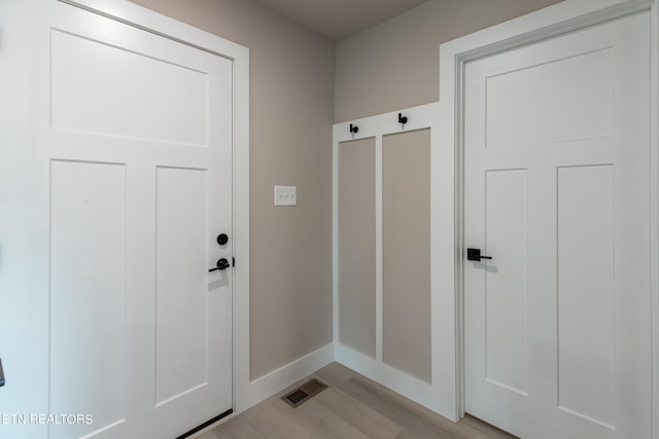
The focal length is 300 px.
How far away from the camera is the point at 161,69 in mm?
1521

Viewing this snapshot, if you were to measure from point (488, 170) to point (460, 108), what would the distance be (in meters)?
0.40

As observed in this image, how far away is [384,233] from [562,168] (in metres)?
1.07

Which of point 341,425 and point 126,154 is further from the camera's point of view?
point 341,425

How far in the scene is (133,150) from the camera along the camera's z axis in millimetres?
1445

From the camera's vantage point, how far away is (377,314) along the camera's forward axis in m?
2.19

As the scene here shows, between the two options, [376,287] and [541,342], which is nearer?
[541,342]

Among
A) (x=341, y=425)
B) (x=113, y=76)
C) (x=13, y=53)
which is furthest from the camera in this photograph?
(x=341, y=425)

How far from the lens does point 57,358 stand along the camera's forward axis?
1273 mm

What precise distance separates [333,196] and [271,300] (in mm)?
938

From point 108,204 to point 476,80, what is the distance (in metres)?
2.04

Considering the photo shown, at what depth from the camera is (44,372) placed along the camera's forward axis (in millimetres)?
1247

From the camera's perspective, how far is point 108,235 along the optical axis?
4.58ft

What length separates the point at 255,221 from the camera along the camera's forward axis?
6.33 feet

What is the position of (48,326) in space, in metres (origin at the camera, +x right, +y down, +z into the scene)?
(-1.16, 0.44, 1.25)

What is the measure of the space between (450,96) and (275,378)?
2096 mm

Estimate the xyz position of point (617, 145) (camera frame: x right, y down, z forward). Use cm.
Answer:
(130, -33, 136)

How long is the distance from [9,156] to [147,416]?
131 cm

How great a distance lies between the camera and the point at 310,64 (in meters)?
2.23

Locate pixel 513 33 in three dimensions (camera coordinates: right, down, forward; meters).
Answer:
(0.94, -0.95, 1.54)

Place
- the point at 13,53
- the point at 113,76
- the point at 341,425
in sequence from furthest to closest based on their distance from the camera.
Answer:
the point at 341,425
the point at 113,76
the point at 13,53

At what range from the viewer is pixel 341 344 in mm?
2430
